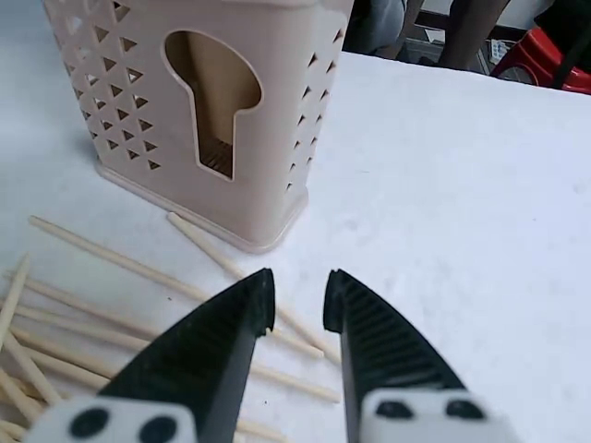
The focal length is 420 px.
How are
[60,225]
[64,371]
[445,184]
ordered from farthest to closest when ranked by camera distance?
[445,184]
[60,225]
[64,371]

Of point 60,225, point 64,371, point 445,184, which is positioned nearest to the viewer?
point 64,371

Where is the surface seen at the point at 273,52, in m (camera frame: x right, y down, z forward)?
(-0.012, -0.064, 0.157)

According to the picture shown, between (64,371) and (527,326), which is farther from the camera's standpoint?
(527,326)

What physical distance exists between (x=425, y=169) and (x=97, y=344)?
274 mm

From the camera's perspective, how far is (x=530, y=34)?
107.3cm

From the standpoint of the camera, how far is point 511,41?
5.639 feet

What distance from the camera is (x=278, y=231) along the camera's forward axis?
27.5 cm

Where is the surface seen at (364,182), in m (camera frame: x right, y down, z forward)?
(0.048, -0.032, 0.336)

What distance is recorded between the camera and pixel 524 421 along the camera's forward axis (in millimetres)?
234

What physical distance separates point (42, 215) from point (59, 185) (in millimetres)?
27

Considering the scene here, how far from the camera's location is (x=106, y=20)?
183 millimetres

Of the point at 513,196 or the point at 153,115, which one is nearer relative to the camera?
the point at 153,115

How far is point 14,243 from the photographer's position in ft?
0.844

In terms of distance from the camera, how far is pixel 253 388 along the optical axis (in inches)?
8.82

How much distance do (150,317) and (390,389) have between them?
19.1 centimetres

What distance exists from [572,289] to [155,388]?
0.308 metres

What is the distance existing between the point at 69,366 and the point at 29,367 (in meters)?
0.019

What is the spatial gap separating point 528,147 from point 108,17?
1.185ft

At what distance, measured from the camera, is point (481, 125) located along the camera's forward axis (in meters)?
0.401

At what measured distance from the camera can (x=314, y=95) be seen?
0.676 feet

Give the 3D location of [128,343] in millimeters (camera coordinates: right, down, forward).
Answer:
(-96, 67, 229)
